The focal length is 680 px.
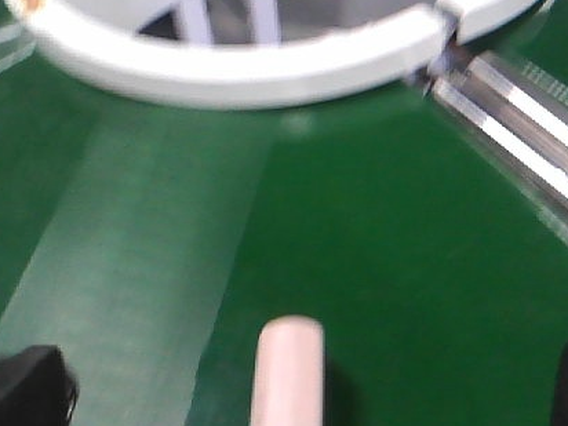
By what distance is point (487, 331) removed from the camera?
1.477ft

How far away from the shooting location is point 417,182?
53.9cm

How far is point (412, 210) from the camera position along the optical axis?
1.714ft

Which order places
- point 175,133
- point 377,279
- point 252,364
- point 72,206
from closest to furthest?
point 252,364
point 377,279
point 72,206
point 175,133

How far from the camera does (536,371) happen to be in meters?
0.429

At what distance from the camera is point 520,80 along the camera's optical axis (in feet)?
1.988

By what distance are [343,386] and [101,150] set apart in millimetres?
296

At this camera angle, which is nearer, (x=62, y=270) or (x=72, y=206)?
(x=62, y=270)

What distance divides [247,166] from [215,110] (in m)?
0.073

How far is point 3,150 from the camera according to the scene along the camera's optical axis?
59.9 cm

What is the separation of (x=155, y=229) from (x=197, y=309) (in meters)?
0.083

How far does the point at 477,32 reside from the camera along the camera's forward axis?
62.8 centimetres

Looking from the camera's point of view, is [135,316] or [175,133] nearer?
[135,316]

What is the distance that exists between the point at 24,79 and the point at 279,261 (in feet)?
1.086

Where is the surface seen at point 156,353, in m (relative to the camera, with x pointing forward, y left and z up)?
(0.462, 0.085, -0.094)

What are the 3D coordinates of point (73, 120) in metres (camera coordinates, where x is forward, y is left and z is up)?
(0.618, 0.186, 0.082)

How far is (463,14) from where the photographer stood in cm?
60.9

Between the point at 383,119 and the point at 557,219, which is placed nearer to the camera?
the point at 557,219

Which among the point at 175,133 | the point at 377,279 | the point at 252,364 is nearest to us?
the point at 252,364

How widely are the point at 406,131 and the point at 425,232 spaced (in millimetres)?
109

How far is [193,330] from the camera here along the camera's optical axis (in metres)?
0.471

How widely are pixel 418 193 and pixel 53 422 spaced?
444mm

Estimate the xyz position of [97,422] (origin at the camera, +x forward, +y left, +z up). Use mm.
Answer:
(434, 117, -131)
